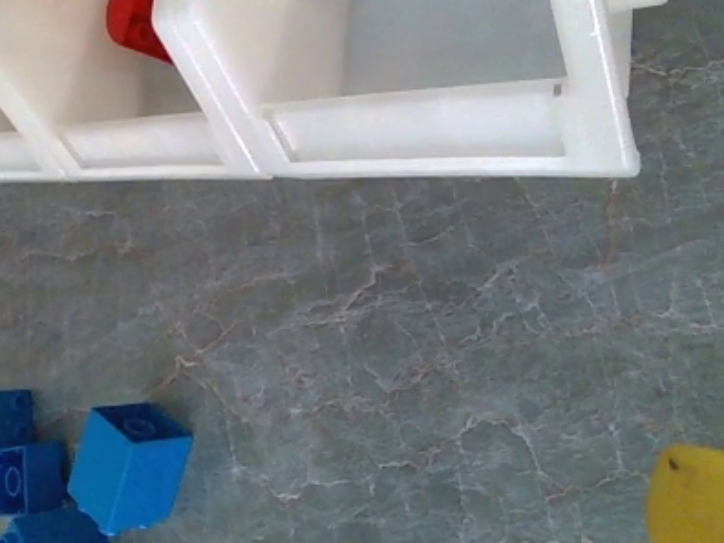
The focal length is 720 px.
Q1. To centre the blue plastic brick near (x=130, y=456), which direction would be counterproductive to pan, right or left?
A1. Right

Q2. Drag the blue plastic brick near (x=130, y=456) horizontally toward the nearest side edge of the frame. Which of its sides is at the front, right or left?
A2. Left

